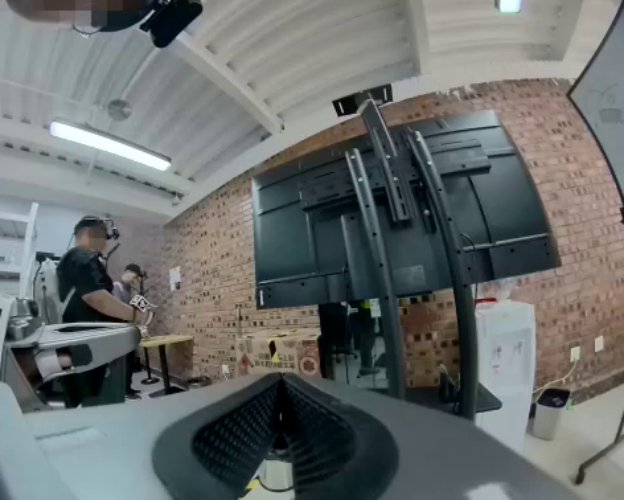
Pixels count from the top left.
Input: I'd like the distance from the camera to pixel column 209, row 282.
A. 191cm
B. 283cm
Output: A
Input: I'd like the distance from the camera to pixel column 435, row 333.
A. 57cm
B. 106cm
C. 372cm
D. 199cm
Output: B
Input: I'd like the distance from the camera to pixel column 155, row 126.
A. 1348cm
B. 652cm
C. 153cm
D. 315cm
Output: C
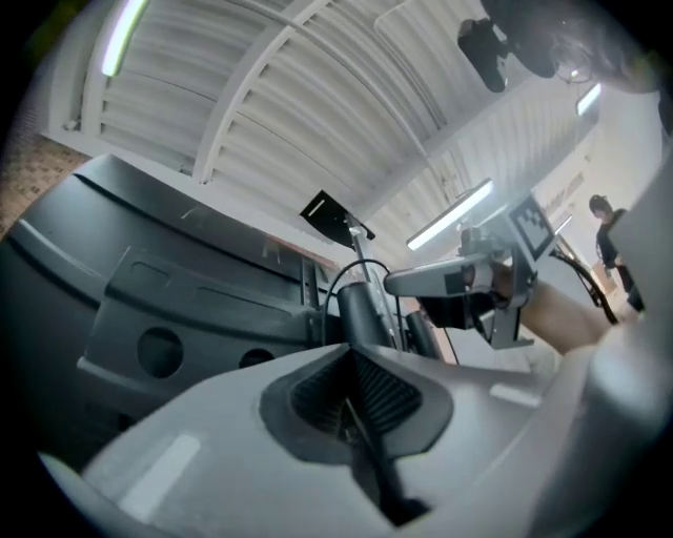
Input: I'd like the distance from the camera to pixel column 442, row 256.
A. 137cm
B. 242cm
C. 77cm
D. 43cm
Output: B
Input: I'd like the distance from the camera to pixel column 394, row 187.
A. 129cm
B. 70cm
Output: A
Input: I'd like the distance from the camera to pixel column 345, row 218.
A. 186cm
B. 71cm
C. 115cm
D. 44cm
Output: D
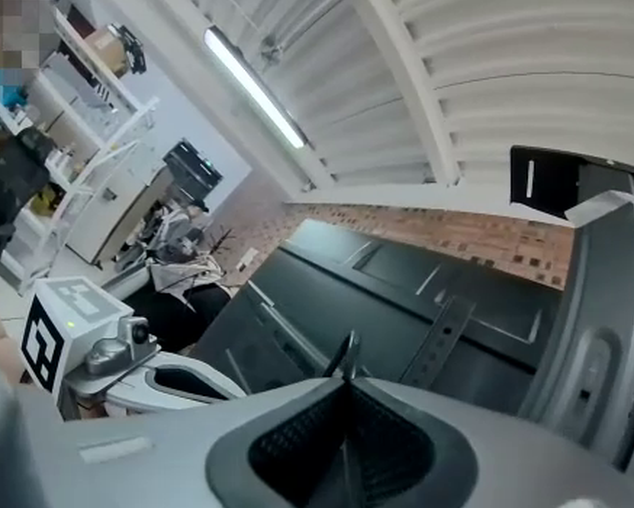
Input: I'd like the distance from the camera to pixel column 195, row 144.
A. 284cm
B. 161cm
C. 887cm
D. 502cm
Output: A
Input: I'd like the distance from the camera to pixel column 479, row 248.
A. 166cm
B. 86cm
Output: B
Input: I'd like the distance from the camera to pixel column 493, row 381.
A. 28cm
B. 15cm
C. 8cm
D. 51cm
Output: B
